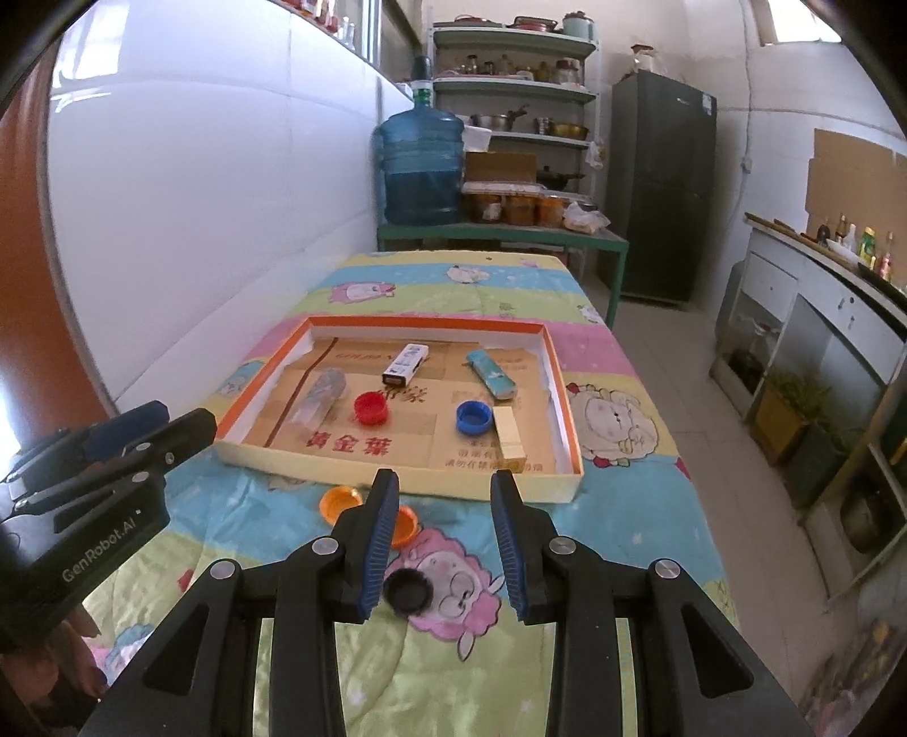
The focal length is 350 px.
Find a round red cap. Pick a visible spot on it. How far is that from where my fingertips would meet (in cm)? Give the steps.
Where the fingertips would meet: pixel (450, 484), depth ≈ 12.9 cm
Round red cap: pixel (372, 410), depth ≈ 31.5 cm
Ahead = object depth - fingertip depth = 31.5 - 12.9 = 18.6 cm
Right of the fingertips ≈ -7.0 cm
Down from the fingertips ≈ -1.6 cm
Straight-line distance = sqrt(ahead^2 + right^2 + down^2) = sqrt(18.6^2 + (-7.0)^2 + (-1.6)^2) = 19.9 cm
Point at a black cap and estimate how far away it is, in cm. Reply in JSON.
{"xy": [407, 591], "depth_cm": 18.0}
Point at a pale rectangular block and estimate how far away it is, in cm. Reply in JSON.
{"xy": [509, 434], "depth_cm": 27.4}
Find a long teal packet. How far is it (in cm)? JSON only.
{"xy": [492, 373], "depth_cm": 34.5}
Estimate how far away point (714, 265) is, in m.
1.664
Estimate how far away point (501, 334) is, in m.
0.411
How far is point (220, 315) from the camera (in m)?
0.369
